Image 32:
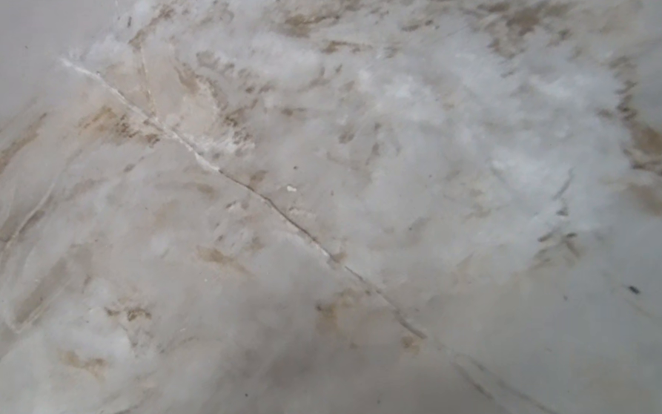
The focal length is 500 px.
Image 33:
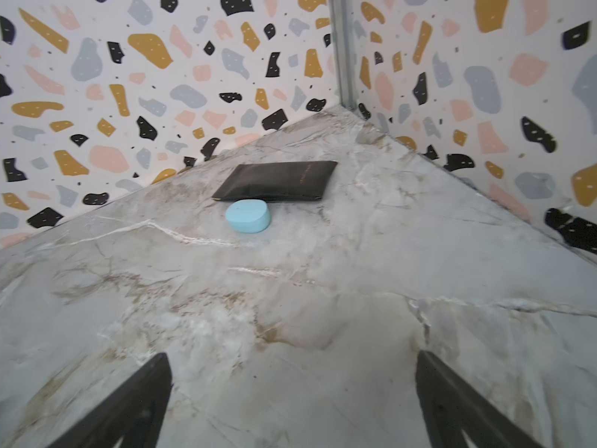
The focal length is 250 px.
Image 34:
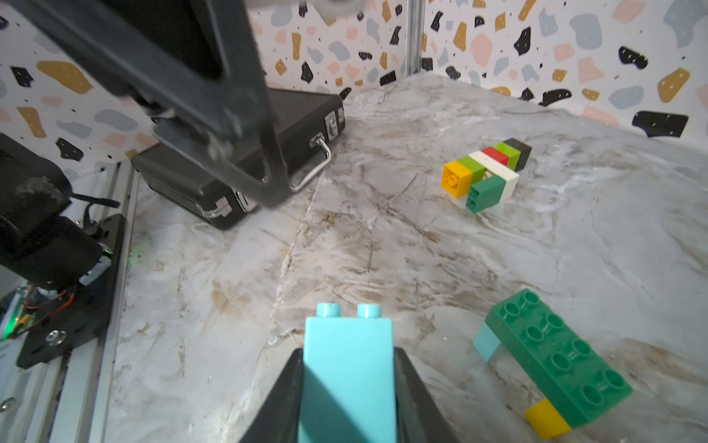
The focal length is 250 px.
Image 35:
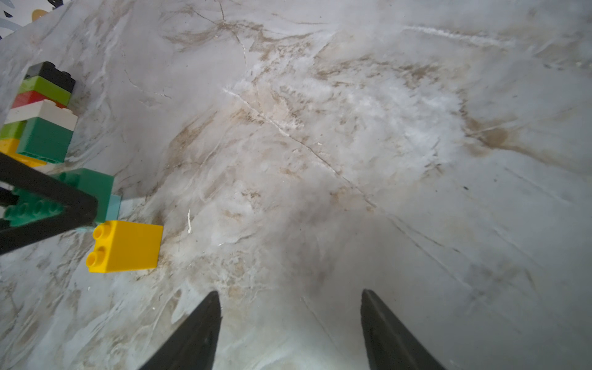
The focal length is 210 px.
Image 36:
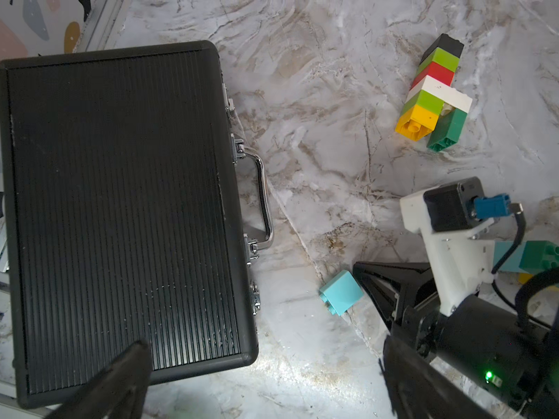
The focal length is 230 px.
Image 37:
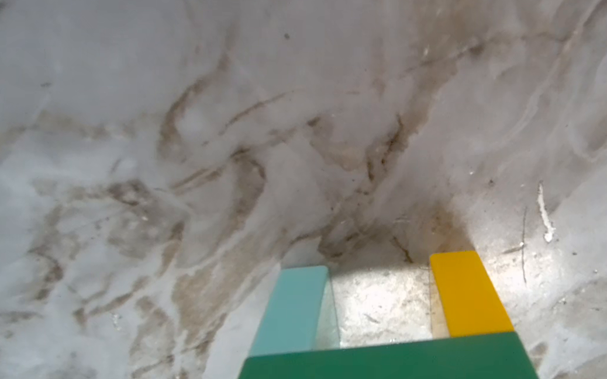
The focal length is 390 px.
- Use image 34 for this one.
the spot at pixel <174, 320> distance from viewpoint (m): 0.252
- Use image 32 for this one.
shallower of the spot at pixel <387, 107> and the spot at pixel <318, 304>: spot at pixel <318, 304>
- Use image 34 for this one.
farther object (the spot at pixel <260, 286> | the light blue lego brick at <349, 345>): spot at pixel <260, 286>
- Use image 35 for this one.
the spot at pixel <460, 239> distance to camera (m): 0.115
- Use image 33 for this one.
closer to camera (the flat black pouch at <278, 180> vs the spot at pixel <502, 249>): spot at pixel <502, 249>
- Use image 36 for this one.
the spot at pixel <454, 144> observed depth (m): 0.335
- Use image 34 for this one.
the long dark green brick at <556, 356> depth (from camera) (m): 0.142
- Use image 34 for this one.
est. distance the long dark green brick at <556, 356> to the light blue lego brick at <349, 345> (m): 0.135
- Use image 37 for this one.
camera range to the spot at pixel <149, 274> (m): 0.138
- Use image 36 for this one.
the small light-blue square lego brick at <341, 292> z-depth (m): 0.272
